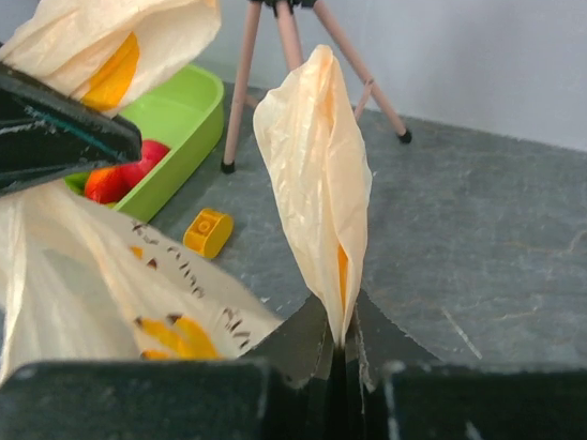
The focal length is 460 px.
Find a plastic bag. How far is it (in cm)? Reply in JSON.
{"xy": [305, 124], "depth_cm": 10.2}
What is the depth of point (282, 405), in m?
0.039
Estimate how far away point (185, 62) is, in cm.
18.1
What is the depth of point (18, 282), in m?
0.187
